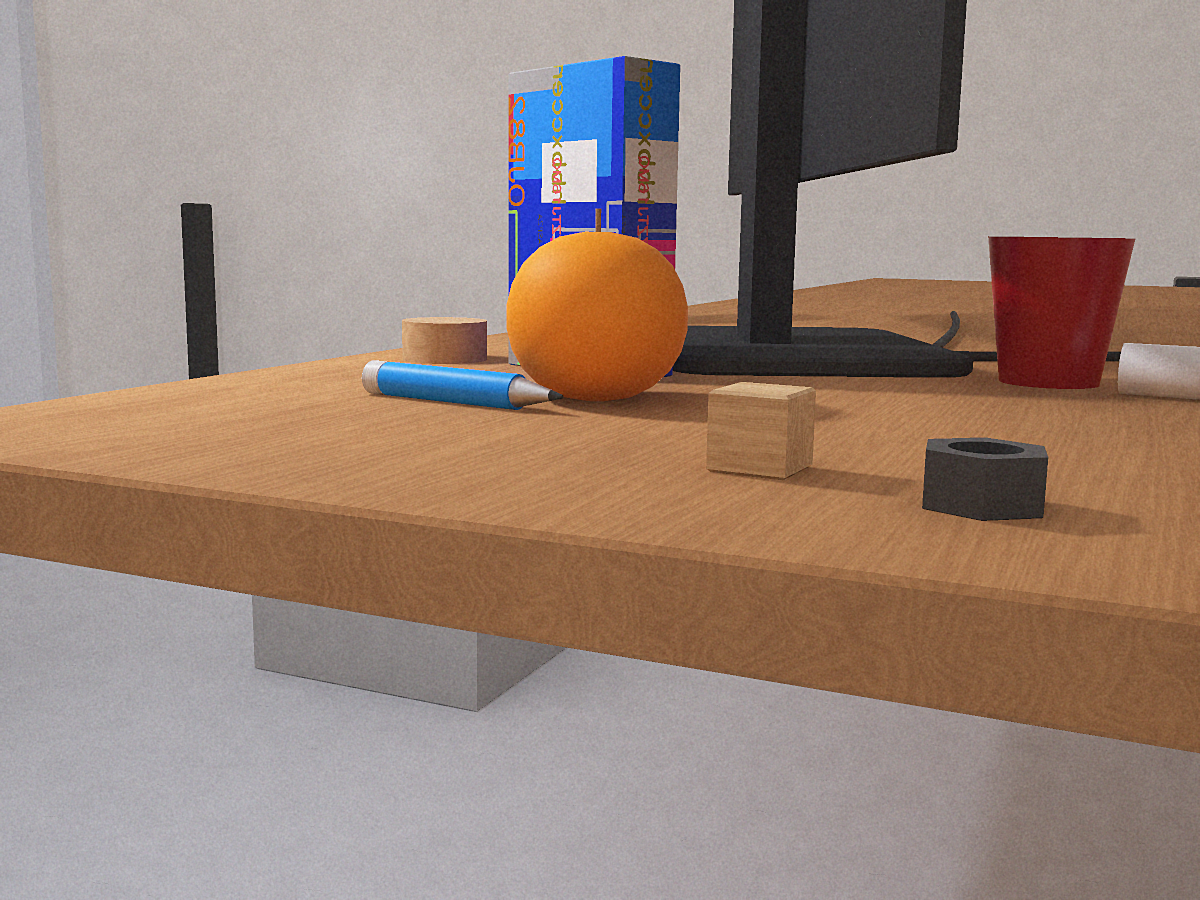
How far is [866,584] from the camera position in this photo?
27.2cm

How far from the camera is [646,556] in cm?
29.3

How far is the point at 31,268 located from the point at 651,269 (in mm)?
2360

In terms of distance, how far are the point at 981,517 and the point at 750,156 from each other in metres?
0.449

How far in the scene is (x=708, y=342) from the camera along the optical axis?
726mm

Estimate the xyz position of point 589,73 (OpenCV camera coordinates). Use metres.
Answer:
(-0.005, -0.189, 0.604)

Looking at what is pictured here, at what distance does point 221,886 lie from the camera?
130.5 cm

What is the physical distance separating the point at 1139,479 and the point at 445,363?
399 mm

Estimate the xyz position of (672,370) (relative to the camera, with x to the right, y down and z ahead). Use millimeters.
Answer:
(38, -42, 636)

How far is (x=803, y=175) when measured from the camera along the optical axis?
0.699 m

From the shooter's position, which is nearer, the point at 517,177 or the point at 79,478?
the point at 79,478

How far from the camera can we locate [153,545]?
359mm

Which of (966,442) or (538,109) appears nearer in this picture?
(966,442)

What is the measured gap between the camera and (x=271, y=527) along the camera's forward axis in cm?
33.9

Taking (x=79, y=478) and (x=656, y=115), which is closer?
(x=79, y=478)

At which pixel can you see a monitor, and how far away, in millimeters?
(818, 125), 659 millimeters

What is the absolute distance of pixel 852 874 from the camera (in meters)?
1.348

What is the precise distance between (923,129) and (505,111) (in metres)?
2.880

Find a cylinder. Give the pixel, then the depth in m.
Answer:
(444,340), 0.678 m
